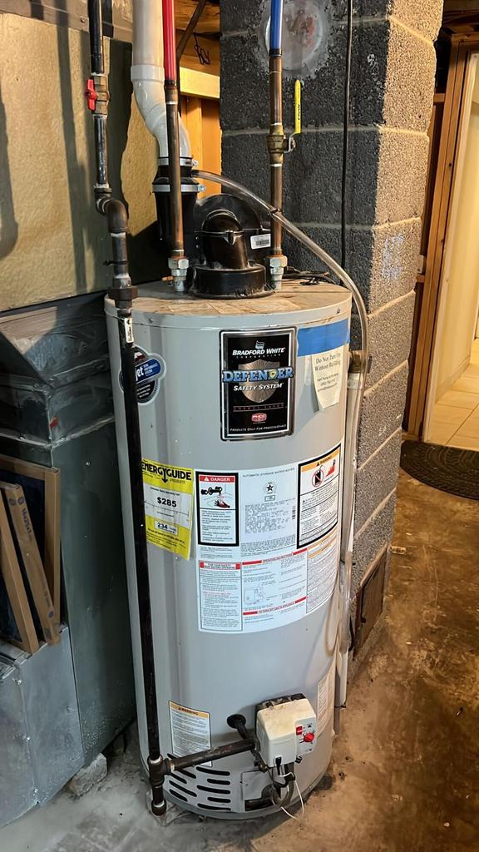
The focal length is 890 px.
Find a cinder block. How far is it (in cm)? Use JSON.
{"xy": [314, 85], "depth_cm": 213.4}
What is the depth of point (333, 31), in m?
2.072
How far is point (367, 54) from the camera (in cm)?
203.1
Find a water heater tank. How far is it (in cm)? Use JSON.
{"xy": [238, 524], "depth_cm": 183.5}
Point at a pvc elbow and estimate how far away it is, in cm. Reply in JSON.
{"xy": [156, 106], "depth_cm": 193.1}
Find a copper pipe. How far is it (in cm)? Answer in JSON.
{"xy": [276, 142], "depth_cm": 195.7}
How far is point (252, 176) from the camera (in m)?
2.296
